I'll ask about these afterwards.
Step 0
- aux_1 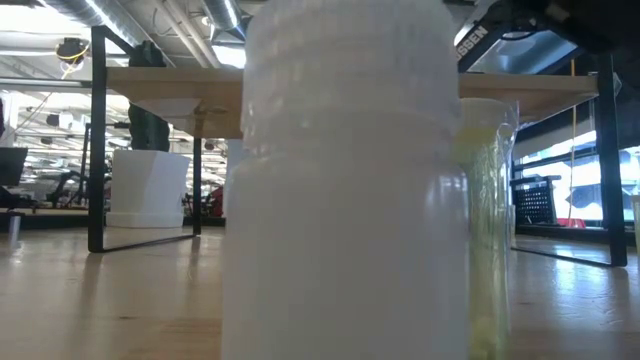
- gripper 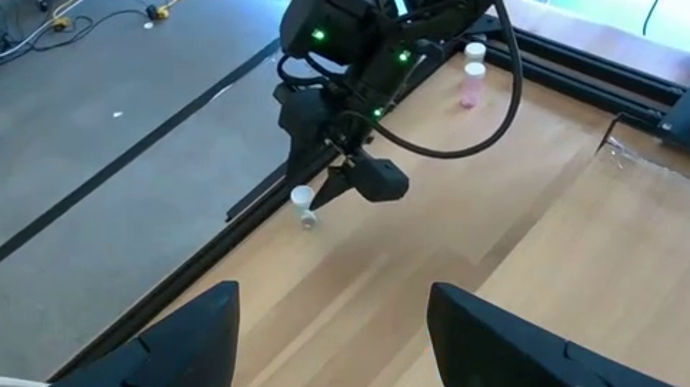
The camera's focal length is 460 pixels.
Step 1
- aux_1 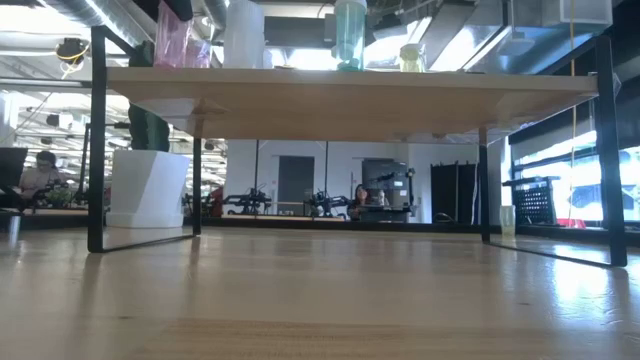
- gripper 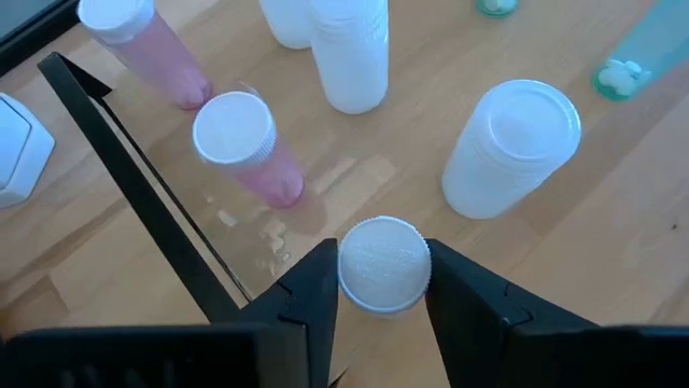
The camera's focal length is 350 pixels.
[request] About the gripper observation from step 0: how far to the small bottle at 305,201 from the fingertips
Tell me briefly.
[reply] 447 millimetres.
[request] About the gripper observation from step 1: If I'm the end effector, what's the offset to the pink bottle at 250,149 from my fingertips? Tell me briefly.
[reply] 41 millimetres left, 32 millimetres up and 12 millimetres forward.
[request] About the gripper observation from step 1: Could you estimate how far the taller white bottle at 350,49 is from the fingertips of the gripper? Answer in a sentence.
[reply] The taller white bottle at 350,49 is 82 millimetres away.
